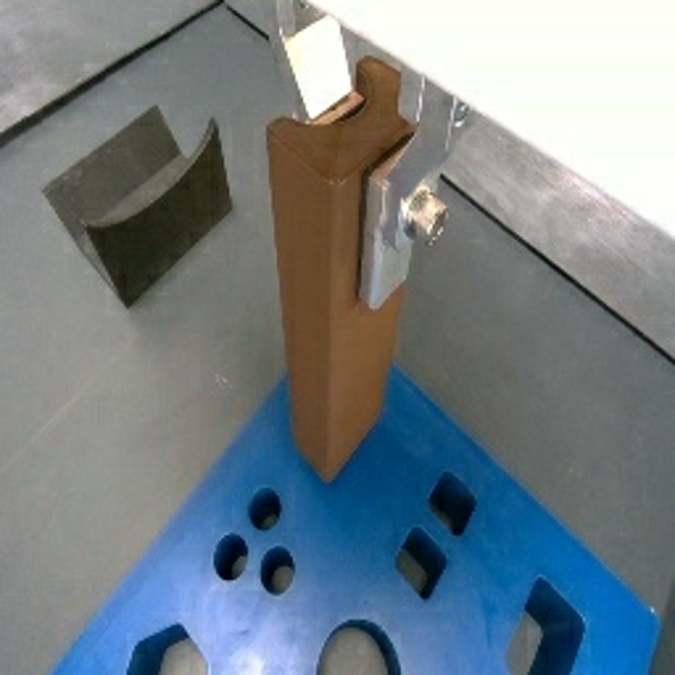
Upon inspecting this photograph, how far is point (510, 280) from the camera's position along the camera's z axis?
1.219 feet

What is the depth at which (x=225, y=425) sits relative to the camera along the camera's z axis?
1.020 ft

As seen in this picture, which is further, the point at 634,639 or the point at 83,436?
the point at 83,436

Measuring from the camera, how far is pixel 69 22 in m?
0.446

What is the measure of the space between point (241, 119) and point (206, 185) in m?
0.123

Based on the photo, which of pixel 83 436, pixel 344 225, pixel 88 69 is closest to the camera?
pixel 344 225

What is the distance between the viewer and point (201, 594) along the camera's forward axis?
21.9 cm

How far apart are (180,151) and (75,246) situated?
12.1 cm

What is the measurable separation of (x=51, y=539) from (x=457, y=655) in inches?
10.33

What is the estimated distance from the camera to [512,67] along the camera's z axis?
0.217 feet

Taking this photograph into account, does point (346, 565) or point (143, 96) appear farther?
point (143, 96)

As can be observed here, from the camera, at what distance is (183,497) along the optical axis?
0.289 metres

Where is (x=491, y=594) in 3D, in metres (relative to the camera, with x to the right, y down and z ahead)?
(0.088, 0.103, 0.222)

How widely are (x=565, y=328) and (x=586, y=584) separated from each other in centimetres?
17.8

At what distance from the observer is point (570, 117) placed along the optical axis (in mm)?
64

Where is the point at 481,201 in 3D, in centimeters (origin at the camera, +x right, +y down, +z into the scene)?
(14.7, -10.1, 40.0)

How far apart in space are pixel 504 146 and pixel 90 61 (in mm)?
451

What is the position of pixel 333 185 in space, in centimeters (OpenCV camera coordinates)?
(0.1, -3.2, 11.3)

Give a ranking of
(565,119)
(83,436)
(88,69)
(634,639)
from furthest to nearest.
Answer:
(88,69), (83,436), (634,639), (565,119)

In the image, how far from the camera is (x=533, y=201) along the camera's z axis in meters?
0.378

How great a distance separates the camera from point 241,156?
42.7 cm

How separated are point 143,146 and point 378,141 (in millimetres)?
350

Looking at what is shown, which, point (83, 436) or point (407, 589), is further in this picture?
point (83, 436)
